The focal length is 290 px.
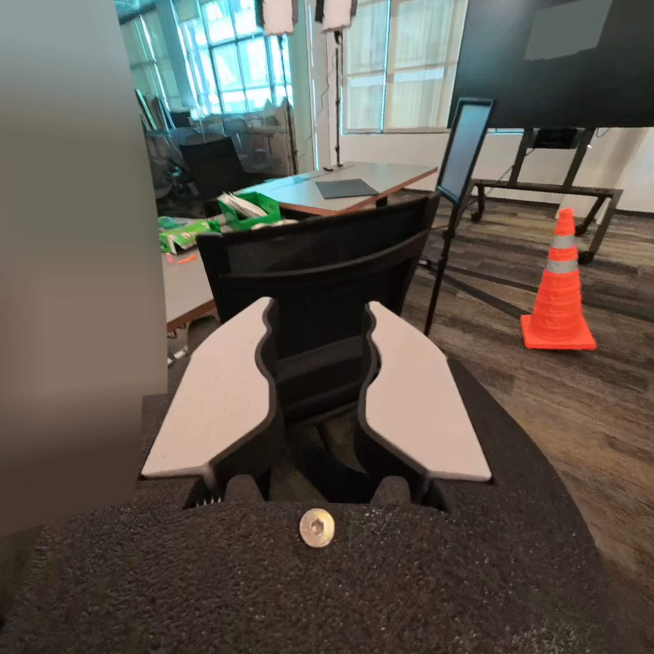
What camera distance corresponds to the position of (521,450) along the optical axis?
0.221 feet

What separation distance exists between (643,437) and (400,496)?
174.1cm

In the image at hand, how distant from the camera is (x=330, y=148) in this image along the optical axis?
4.808 metres

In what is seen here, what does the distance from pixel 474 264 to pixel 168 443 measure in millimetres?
2766

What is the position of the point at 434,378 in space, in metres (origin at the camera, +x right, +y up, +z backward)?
(0.031, -0.015, -0.086)

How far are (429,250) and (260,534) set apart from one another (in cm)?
291.7

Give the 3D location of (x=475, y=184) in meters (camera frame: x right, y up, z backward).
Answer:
(1.398, 1.344, -2.794)

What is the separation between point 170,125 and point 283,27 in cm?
306.1

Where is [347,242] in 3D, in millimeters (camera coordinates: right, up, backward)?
(36, 154, -534)

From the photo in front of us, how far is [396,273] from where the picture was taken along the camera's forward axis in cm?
65.2

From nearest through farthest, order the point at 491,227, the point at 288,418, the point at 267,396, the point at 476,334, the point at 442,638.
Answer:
1. the point at 442,638
2. the point at 267,396
3. the point at 288,418
4. the point at 476,334
5. the point at 491,227

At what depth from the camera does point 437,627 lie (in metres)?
0.040

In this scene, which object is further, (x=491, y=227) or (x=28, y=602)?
(x=491, y=227)

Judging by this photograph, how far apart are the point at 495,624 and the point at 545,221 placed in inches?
159.71

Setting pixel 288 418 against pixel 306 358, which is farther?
pixel 288 418

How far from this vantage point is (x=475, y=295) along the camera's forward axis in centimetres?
208.7

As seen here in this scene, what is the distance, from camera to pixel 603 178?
2988mm

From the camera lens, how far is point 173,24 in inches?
179.82

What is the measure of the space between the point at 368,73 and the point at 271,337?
5.261 m

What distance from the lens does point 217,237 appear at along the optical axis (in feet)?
1.429

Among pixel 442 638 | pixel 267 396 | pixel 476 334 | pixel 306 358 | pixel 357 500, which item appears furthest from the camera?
pixel 476 334

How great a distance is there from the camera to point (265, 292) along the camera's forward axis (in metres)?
0.526

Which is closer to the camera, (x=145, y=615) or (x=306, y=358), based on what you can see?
(x=145, y=615)
